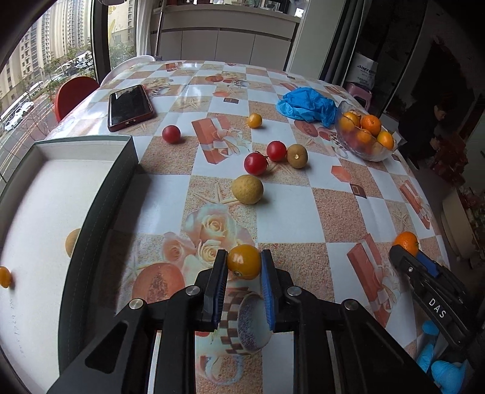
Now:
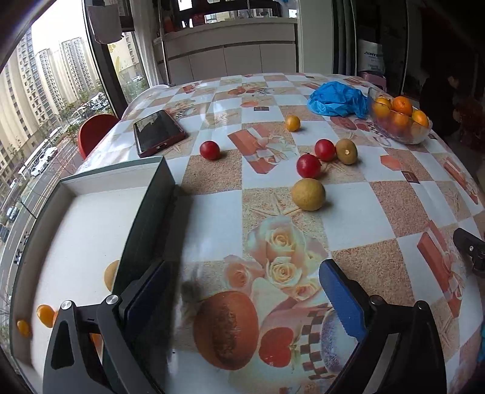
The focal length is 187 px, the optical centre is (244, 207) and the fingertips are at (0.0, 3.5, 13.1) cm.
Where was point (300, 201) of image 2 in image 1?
[237, 194]
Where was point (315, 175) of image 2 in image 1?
[260, 172]
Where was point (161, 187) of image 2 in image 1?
[125, 164]
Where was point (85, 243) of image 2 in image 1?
[52, 209]
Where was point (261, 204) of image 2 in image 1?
[204, 190]
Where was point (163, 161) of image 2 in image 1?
[131, 141]
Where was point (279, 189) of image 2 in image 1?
[224, 180]
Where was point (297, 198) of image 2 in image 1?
[235, 191]
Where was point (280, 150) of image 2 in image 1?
[235, 144]
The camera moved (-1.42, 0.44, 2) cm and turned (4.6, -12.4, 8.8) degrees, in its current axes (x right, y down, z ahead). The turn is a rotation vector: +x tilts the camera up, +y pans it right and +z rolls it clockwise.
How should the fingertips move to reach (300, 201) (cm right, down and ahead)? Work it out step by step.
Same point in image 1: (237, 194)
Lens distortion: small
Corrected for the turn = (237, 194) rotated by (-4.6, 12.4, -8.8) degrees = (277, 207)
Shift in x = 277 - 300 = -23 px
Pixels from centre = 277 - 244 = 33 px
Depth = (focal length * move right - pixels from centre * move ahead) / shift = (187 * (-1.42) - 33 * 2) / (-23) = (-265.54 - 66) / (-23) = -331.54 / (-23) = 14.4 cm
Right of the camera = (x - centre x) * depth / focal length = (300 - 244) * 14.4 / 187 = 4.3 cm
Down from the camera = (y - centre y) * depth / focal length = (201 - 207) * 14.4 / 187 = -0.5 cm
Offset = (right, down, depth) - fingertips = (4.3, -0.5, 14.4) - (0.0, 3.5, 13.1) = (4.3, -4.0, 1.3) cm
Between the fingers? no
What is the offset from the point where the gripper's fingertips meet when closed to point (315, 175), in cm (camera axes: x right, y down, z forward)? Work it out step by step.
Same point in image 1: (260, 172)
Lens distortion: too large to triangulate
Depth by eye ~ 16.1 cm
Right of the camera ~ 6.5 cm
Down from the camera ~ -3.0 cm
Offset = (right, down, depth) - fingertips = (6.5, -3.0, 16.1) - (0.0, 3.5, 13.1) = (6.5, -6.5, 3.0) cm
Between the fingers? no
